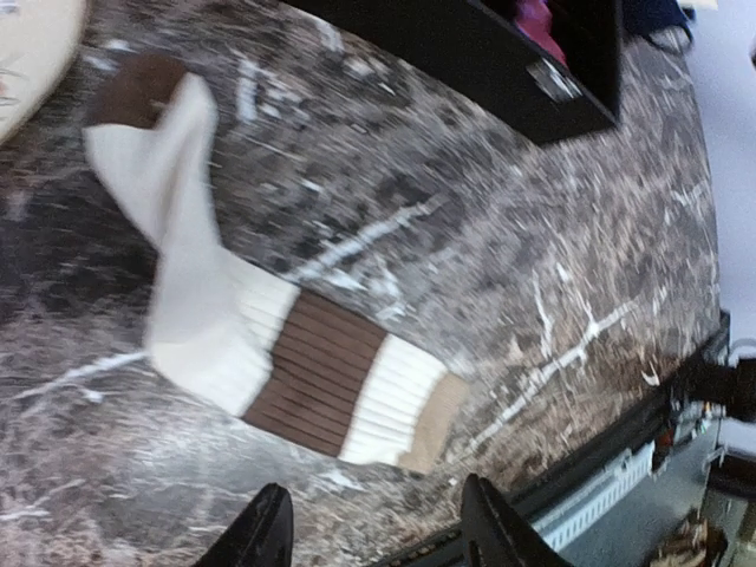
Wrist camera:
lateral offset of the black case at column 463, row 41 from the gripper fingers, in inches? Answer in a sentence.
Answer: The arm's lateral step to align the jaws with the black case at column 463, row 41 is 2.1 inches to the right.
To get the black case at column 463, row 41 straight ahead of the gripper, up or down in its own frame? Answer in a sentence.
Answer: In the gripper frame, pointing straight at the black case at column 463, row 41 requires the gripper to move up.
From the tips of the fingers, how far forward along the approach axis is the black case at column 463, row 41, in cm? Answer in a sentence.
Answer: The remaining forward travel before the fingers are even with the black case at column 463, row 41 is 17.8 centimeters.
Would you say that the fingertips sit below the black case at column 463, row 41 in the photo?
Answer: Yes.
